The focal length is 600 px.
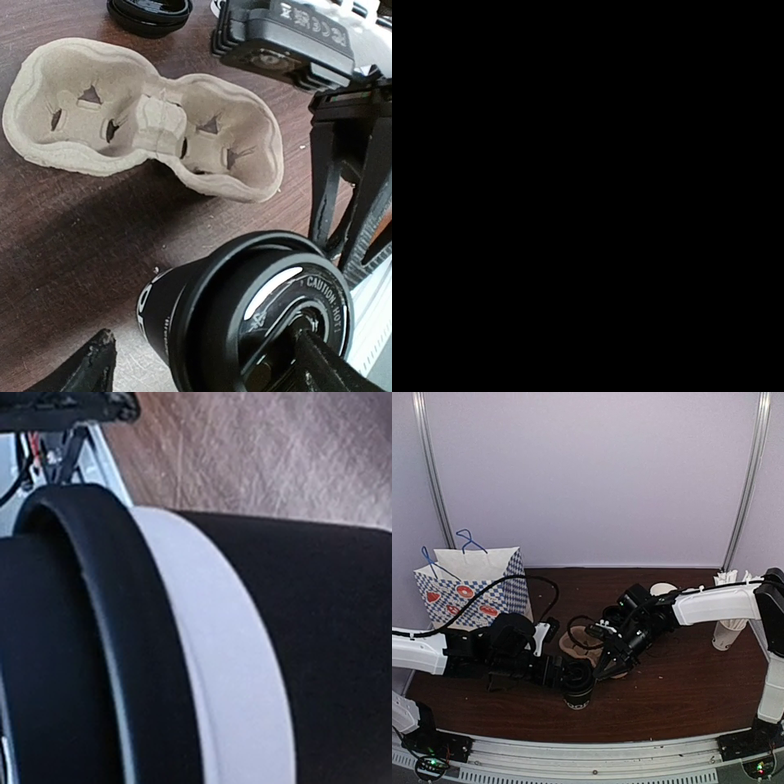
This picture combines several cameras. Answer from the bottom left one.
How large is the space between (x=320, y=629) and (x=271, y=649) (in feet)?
0.037

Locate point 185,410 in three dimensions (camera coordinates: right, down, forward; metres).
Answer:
(-0.004, -0.085, 0.277)

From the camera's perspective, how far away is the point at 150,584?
7.8 cm

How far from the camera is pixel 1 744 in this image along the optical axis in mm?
79

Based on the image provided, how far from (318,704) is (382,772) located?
0.84 inches

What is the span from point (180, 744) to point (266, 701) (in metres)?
0.015

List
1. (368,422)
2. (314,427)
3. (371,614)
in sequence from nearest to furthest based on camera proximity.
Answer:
(371,614)
(368,422)
(314,427)

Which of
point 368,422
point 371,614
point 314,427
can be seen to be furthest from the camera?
point 314,427

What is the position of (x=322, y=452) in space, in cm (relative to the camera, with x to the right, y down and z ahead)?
(4.4, -4.7, 20.2)

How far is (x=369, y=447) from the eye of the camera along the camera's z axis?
182 mm

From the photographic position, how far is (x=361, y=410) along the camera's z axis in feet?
0.602

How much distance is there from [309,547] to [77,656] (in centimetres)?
4.8

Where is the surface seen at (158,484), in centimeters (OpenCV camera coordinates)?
(-1.9, -5.4, 30.8)

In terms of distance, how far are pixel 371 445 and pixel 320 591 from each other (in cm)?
10.5

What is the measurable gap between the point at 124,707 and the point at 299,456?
16.3 cm

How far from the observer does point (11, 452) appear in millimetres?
554

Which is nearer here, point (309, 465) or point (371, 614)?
point (371, 614)

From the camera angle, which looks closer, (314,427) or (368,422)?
(368,422)

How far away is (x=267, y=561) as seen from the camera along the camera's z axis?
9.3 cm

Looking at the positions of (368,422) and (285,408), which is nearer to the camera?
(368,422)

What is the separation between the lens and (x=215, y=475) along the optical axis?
261 millimetres

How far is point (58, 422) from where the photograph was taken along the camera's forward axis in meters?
0.133

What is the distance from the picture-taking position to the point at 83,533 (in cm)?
8.0
